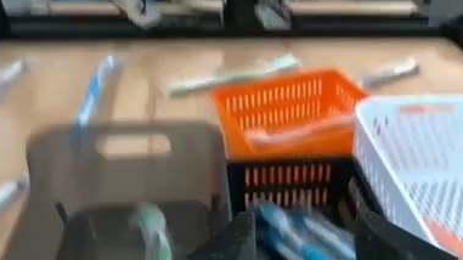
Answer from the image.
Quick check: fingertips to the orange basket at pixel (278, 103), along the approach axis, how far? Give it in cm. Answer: 32.9 cm.
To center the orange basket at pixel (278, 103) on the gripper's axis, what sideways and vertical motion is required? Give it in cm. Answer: 0.3 cm right / 3.8 cm down.
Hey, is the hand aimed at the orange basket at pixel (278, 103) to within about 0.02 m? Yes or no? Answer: No.
